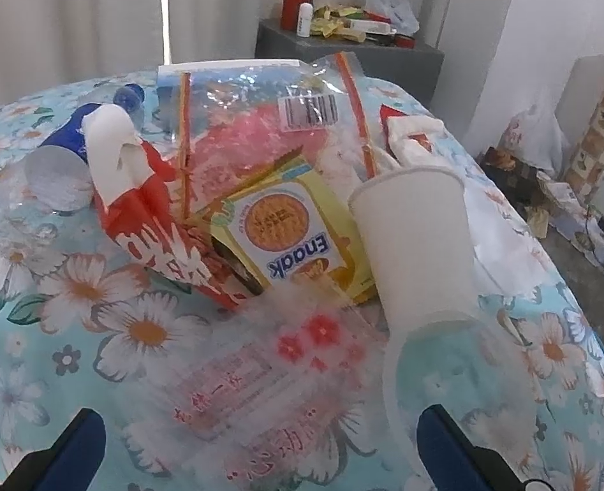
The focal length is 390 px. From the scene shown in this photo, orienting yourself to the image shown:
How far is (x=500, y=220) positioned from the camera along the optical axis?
0.362 m

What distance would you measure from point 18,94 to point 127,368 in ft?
4.047

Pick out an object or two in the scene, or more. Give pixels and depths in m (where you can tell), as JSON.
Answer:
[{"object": "flowered cloth", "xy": [146, 339], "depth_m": 0.209}, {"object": "yellow Enaak snack box", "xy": [293, 237], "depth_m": 0.254}, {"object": "clear plastic bag", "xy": [261, 396]}, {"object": "white paper cup", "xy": [414, 231], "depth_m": 0.211}, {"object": "red-and-white wrapper", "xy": [146, 205], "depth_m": 0.182}]

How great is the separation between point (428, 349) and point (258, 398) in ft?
0.373

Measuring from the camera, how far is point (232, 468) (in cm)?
16.3

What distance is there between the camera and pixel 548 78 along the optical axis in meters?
1.309

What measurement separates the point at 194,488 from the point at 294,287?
129mm

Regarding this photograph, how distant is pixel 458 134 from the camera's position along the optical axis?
1.422 m

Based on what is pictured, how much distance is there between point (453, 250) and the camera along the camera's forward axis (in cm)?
21.0

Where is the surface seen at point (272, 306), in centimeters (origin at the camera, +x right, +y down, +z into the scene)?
(-1.7, 3.4, 22.1)

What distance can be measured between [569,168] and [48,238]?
67.87 inches

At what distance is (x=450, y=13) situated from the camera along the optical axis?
1253mm

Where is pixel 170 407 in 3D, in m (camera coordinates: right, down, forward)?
(-0.067, 0.083, 0.181)

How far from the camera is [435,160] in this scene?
0.320m

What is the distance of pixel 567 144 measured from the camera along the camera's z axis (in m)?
1.353

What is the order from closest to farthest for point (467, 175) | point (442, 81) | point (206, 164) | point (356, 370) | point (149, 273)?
point (356, 370), point (149, 273), point (206, 164), point (467, 175), point (442, 81)

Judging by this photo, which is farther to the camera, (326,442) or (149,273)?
(149,273)

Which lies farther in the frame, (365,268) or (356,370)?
(365,268)
